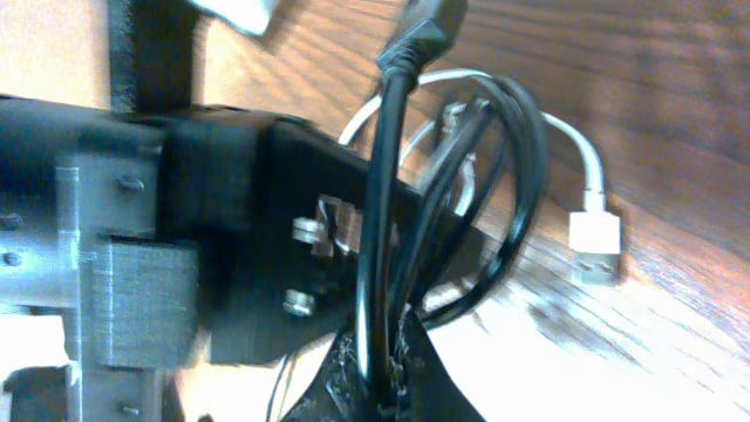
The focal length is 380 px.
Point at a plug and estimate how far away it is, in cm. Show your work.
Location: (594, 224)
Edge pixels: (595, 211), (595, 283)
Size in the image = 283 − 211 = 72 px
Real size ≈ 2.7 cm
Distance from the camera = focal length × real size ÷ size in the image = 380 × 2.7 ÷ 72 = 14.2 cm
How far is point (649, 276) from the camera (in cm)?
12.9
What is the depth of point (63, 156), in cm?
8.7
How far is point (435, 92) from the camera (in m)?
0.202
